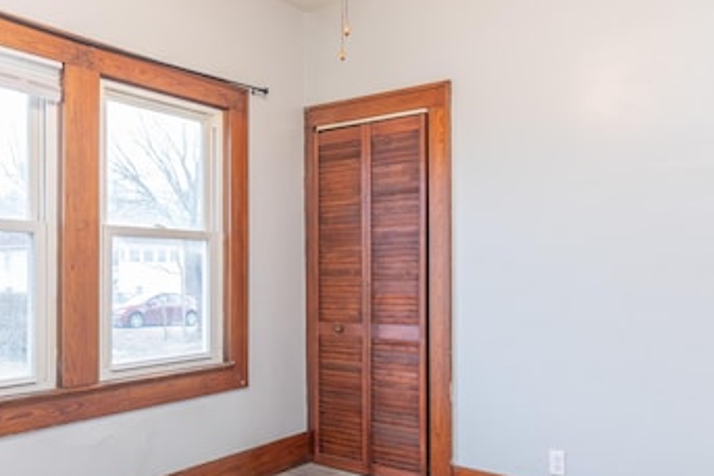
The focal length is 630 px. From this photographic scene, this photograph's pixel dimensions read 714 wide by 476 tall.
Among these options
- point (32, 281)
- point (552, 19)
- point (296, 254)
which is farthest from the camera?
point (296, 254)

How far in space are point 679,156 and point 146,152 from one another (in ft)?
8.37

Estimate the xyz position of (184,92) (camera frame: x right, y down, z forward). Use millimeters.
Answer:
(-920, -766, 3335)

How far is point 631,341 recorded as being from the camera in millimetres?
2939

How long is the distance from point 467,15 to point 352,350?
79.8 inches

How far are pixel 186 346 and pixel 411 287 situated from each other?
131 centimetres

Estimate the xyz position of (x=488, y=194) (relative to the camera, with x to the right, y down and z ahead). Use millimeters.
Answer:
(695, -227, 3390)

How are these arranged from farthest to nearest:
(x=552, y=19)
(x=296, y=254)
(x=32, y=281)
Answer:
(x=296, y=254) → (x=552, y=19) → (x=32, y=281)

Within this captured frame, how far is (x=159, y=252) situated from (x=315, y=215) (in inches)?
43.0

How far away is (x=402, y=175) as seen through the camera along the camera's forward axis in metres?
3.67

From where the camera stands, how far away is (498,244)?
3335 mm

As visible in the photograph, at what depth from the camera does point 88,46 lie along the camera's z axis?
289 centimetres

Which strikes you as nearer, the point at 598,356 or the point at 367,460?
the point at 598,356

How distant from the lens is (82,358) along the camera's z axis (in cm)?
279

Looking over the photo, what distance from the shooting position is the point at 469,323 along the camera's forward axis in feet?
11.2

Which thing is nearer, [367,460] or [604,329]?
[604,329]

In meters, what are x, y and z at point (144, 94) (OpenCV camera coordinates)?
(-1.08, -0.72, 3.18)

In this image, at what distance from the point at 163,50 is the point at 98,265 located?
3.84ft

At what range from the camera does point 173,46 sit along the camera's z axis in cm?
332

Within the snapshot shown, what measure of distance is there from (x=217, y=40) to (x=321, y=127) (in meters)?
0.83

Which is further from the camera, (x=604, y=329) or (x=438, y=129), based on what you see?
(x=438, y=129)

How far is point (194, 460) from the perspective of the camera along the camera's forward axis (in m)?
3.27

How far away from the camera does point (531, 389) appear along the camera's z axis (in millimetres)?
3193
